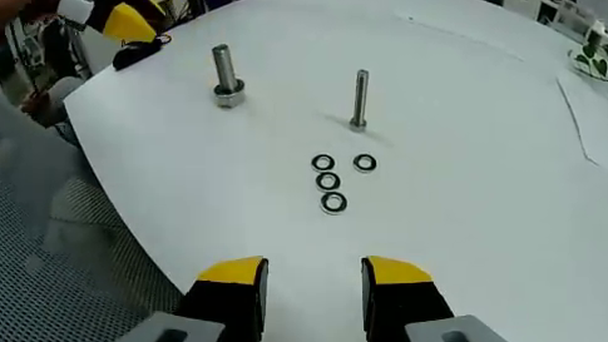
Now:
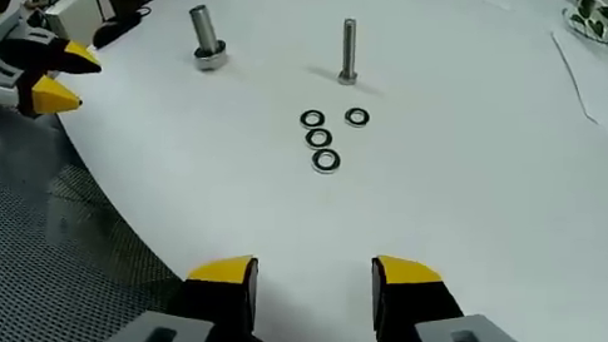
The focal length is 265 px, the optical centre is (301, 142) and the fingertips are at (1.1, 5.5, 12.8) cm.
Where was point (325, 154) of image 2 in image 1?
[333, 197]
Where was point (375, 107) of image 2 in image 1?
[382, 154]
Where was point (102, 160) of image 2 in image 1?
[117, 181]
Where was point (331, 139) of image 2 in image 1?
[339, 183]
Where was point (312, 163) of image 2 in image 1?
[320, 204]
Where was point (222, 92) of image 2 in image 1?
[238, 130]
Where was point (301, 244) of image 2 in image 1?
[307, 276]
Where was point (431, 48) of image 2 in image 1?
[438, 97]
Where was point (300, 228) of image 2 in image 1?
[306, 262]
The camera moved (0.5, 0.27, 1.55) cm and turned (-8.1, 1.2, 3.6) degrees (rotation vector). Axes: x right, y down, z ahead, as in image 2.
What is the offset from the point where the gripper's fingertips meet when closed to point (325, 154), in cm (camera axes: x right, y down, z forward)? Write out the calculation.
Same point in image 1: (333, 197)
Lens distortion: small
Corrected for the turn = (333, 197) rotated by (8.1, -1.2, -3.6) degrees = (329, 157)
Shift in x = 329 - 325 = 4 px, too small to triangulate
Depth ≈ 18.5 cm
Right of the camera = (x - centre x) * depth / focal length = (325 - 301) * 18.5 / 265 = 1.7 cm
Down from the camera = (y - centre y) * depth / focal length = (154 - 142) * 18.5 / 265 = 0.8 cm
From the fingertips = (right, down, depth) - fingertips = (1.7, 0.8, 18.5) - (1.1, 5.5, 12.8) = (0.6, -4.7, 5.7) cm
Between the fingers? no
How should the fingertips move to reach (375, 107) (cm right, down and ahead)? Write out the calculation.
Same point in image 1: (382, 154)
Lens distortion: small
Corrected for the turn = (382, 154) rotated by (8.1, -1.2, -3.6) degrees = (376, 112)
Shift in y = 112 - 107 = 5 px, too small to triangulate
Depth ≈ 20.9 cm
Right of the camera ≈ 6.0 cm
Down from the camera ≈ -2.9 cm
From the fingertips = (right, down, depth) - fingertips = (6.0, -2.9, 20.9) - (1.1, 5.5, 12.8) = (4.9, -8.4, 8.1) cm
Between the fingers? no
